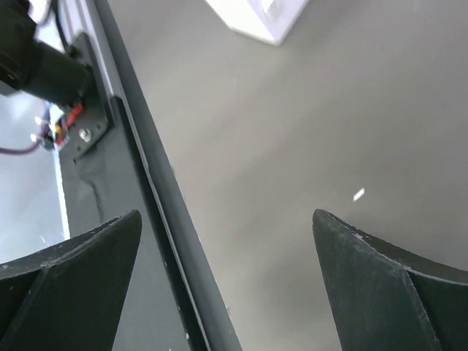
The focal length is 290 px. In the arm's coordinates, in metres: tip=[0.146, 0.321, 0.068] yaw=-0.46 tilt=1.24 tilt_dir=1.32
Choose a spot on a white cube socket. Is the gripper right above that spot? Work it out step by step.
White cube socket: at (265, 20)
Spot straight below the gripper: (272, 229)
Offset right in the picture ≈ 0.017 m (as if seen from straight overhead; perspective puts the point's pixel left of the landing spot)
Offset up in the picture ≈ 0.141 m
Picture right, in the arm's axes = (cos(yaw), sin(yaw)) = (cos(-0.46), sin(-0.46)) = (0.896, -0.444)
Picture up, in the arm's axes = (-sin(yaw), cos(yaw)) = (0.444, 0.896)
Move = offset right · picture right + offset up · picture up = 0.017 · (0.896, -0.444) + 0.141 · (0.444, 0.896) = (0.078, 0.119) m
Target = tip + move = (0.146, 0.321) + (0.078, 0.119) = (0.224, 0.440) m
Distance to move = √(0.078² + 0.119²) = 0.142 m
Lined up (within 0.02 m)? 0.142 ≥ 0.02, so no
